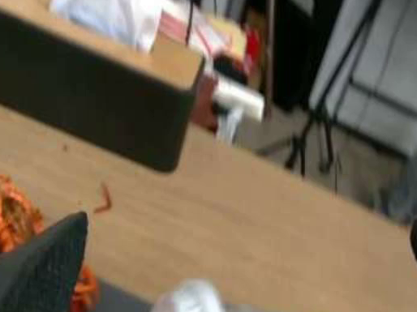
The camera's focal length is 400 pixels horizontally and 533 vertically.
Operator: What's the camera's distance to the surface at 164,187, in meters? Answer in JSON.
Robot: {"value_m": 0.409}
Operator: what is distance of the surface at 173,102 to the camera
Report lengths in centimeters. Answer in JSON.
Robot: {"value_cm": 38.7}
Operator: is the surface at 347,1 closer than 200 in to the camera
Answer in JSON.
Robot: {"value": true}
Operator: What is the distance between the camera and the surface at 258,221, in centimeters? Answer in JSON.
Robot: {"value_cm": 41.5}
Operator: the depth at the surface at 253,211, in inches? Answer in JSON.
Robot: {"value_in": 16.8}
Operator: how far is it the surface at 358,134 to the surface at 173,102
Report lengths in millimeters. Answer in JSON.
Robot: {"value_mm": 2219}
